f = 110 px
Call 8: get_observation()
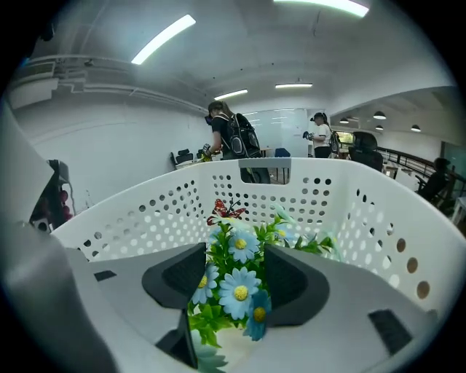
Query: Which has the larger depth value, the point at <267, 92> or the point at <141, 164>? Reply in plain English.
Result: In terms of distance to the camera, between the point at <267, 92> and the point at <141, 164> the larger belongs to the point at <267, 92>.
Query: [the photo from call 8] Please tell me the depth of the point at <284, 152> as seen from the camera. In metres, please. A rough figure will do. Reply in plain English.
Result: The camera's distance to the point at <284, 152> comes out to 2.7 metres.
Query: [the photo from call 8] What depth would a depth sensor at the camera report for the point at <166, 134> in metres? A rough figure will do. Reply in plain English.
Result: The camera's distance to the point at <166, 134> comes out to 3.0 metres.
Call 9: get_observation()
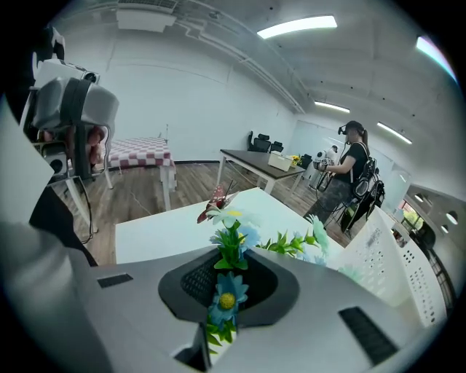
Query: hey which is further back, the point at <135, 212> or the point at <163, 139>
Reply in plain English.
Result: As for the point at <135, 212> and the point at <163, 139>, the farther away is the point at <163, 139>.
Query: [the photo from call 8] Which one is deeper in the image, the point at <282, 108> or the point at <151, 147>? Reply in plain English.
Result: Between the point at <282, 108> and the point at <151, 147>, the one that lies farther from the camera is the point at <282, 108>.
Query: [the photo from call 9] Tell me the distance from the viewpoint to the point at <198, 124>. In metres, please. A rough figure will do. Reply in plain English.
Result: Along the camera's viewing axis, the point at <198, 124> is 2.3 metres out.
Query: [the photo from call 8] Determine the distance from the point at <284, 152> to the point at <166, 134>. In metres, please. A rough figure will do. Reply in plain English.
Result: The direct distance between the point at <284, 152> and the point at <166, 134> works out to 3.6 metres.
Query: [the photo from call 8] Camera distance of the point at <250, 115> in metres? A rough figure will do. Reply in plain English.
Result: The point at <250, 115> is at a depth of 4.2 metres.
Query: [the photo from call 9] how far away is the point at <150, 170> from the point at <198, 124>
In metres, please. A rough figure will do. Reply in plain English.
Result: A string stretched from the point at <198, 124> to the point at <150, 170> would measure 1.5 metres.
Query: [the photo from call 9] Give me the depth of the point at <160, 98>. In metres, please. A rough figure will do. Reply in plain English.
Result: The depth at the point at <160, 98> is 1.6 metres.
